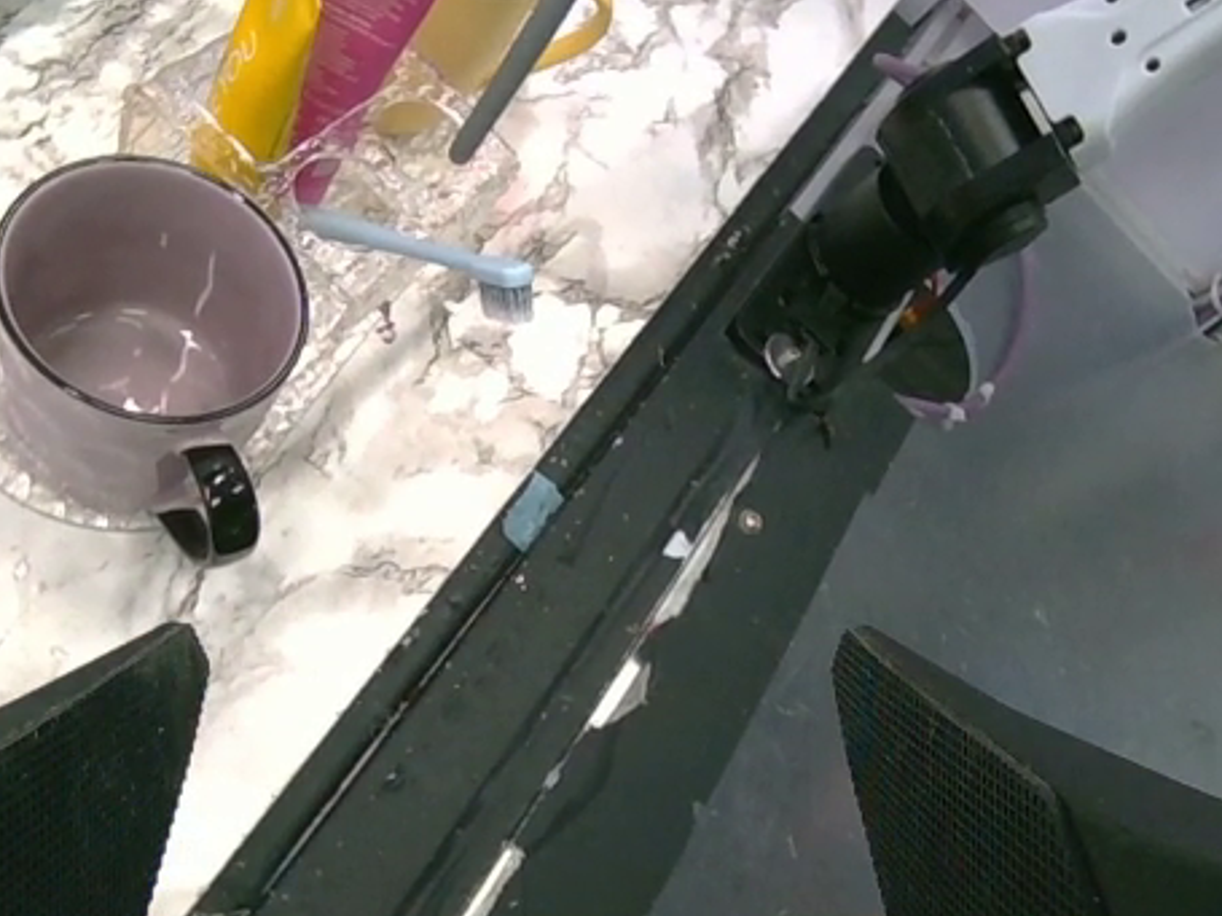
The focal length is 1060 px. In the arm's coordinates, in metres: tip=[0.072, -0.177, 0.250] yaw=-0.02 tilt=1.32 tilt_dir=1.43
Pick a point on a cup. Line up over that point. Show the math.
Cup: at (146, 291)
Spot straight below the gripper: (217, 838)
Gap right in the picture ≈ -0.054 m
Gap up in the picture ≈ 0.179 m
Picture right, in the arm's axes = (cos(yaw), sin(yaw)) = (cos(-0.02), sin(-0.02)) = (1.000, -0.020)
Picture up, in the arm's axes = (-sin(yaw), cos(yaw)) = (0.020, 1.000)
Move = gap right · picture right + gap up · picture up = -0.054 · (1.000, -0.020) + 0.179 · (0.020, 1.000) = (-0.050, 0.180) m
New position = tip + move = (0.072, -0.177) + (-0.050, 0.180) = (0.022, 0.003) m
Length of the move = √((-0.050)² + 0.180²) = 0.187 m
Already lined up (within 0.02 m)? 0.187 ≥ 0.02, so no
